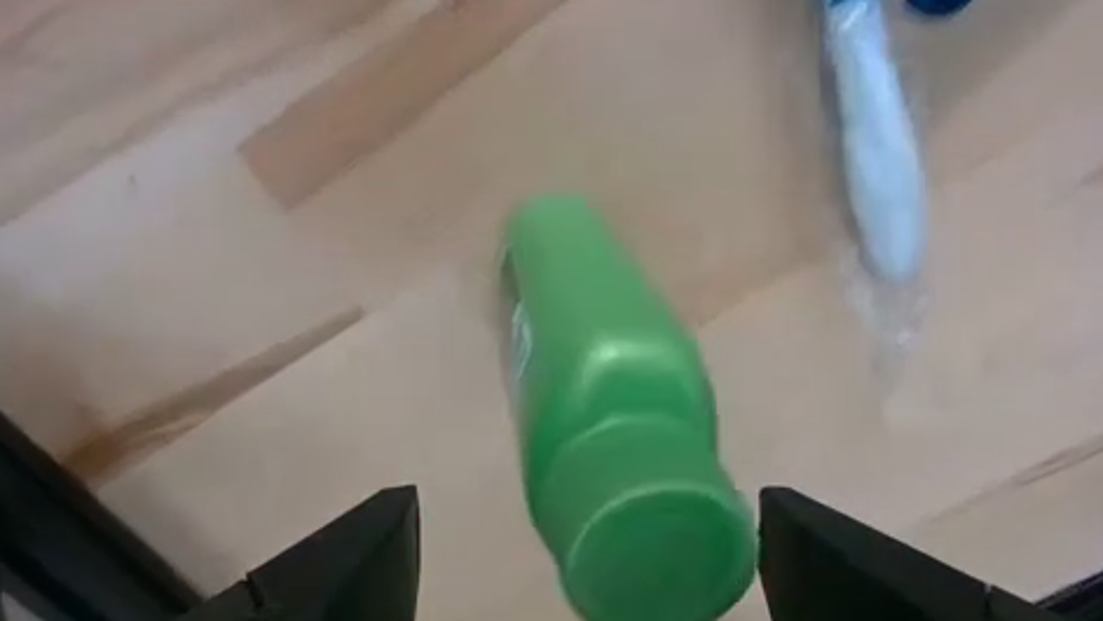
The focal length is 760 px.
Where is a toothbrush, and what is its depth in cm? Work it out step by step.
Pixel: (881, 155)
Edge pixels: (842, 128), (909, 115)
Size in pixels = √((909 − 842)² + (128 − 115)²) = 68 px
True size ≈ 1.4 cm
Depth = focal length × true size / size in pixels = 760 × 1.4 / 68 = 15.6 cm
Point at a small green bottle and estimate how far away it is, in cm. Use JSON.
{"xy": [642, 519], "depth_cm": 8.2}
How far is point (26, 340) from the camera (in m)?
0.17
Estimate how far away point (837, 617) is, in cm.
8.0
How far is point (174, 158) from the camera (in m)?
0.15
